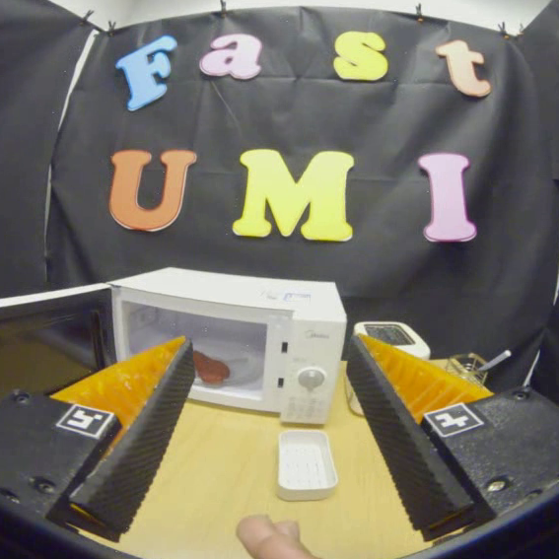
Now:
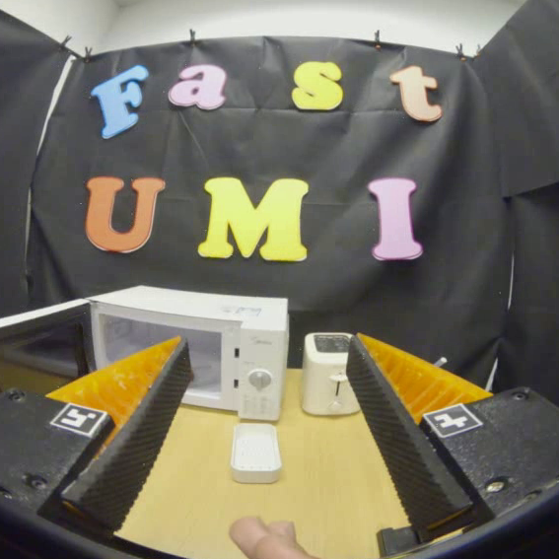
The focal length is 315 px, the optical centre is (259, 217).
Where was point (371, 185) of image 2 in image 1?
[421, 160]
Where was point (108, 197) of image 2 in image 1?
[135, 172]
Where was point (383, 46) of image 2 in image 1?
[425, 20]
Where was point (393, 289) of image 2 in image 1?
[444, 273]
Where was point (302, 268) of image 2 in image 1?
[347, 249]
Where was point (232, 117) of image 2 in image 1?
[269, 87]
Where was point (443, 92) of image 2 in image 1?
[490, 68]
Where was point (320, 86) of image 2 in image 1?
[363, 56]
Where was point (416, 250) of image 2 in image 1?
[470, 232]
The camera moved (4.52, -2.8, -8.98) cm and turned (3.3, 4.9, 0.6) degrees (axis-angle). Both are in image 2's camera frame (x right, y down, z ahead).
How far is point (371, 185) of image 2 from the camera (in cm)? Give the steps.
In image 1: (421, 160)
Lens distortion: too large to triangulate
Depth by eye ≈ 99.3 cm
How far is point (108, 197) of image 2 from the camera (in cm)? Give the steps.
In image 1: (135, 172)
Lens distortion: too large to triangulate
Depth by eye ≈ 103.1 cm
